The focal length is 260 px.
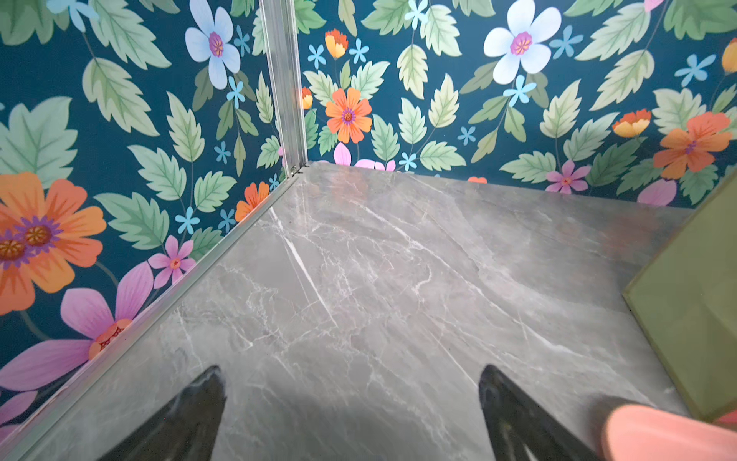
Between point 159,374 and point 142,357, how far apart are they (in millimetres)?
23

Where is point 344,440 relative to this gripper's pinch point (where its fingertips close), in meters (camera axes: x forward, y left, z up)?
(0.064, 0.005, -0.068)

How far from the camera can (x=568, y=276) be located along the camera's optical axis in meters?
0.26

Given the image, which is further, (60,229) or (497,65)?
(497,65)

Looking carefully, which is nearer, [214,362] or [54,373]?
[214,362]

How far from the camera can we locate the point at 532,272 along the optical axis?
266 mm

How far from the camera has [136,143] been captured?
10.26 inches

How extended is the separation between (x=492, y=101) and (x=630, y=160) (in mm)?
218

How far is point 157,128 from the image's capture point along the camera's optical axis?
0.28 meters

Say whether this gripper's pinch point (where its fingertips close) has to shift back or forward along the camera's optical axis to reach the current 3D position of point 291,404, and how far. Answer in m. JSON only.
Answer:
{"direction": "forward", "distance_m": 0.079}

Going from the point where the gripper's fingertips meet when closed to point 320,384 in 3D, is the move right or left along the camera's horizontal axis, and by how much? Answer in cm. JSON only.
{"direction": "left", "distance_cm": 2.3}

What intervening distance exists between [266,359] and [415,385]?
0.368ft

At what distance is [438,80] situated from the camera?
0.40 m

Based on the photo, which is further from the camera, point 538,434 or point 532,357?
point 532,357

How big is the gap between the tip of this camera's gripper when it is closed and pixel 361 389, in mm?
100

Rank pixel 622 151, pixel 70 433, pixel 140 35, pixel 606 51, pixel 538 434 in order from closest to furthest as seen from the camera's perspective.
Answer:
pixel 538 434 → pixel 70 433 → pixel 140 35 → pixel 606 51 → pixel 622 151

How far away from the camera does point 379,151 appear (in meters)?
0.48

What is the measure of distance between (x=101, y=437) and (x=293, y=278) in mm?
160

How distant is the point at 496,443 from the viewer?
3.61 inches

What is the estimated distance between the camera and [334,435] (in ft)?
0.52

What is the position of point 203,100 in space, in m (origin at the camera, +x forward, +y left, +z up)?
(0.325, 0.190, 0.158)

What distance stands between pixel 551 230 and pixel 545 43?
235 mm

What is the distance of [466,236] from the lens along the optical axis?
0.31 metres

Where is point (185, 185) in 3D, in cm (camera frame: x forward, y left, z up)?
(31.9, 20.9, 5.6)

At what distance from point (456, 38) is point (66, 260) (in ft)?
1.66

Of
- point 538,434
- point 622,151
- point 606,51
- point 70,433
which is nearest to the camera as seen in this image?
point 538,434

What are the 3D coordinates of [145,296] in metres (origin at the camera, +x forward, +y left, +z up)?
(0.292, 0.237, -0.067)
